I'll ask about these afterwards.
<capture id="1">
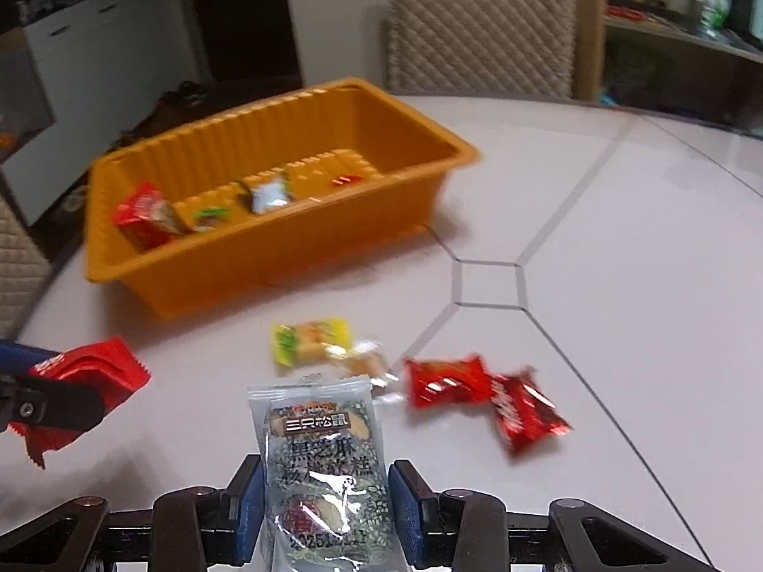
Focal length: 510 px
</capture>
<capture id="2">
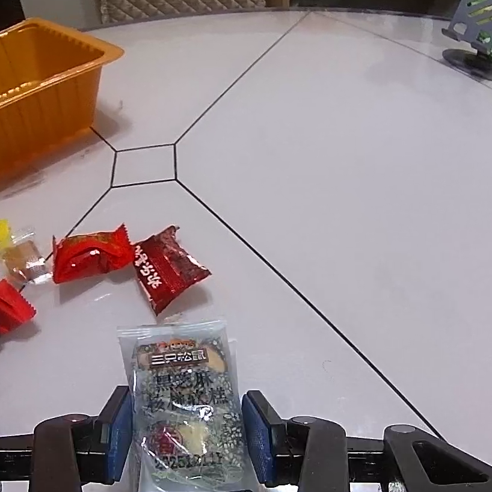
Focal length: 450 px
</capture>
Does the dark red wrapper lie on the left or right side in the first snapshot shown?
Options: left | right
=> right
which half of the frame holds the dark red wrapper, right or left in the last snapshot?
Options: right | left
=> left
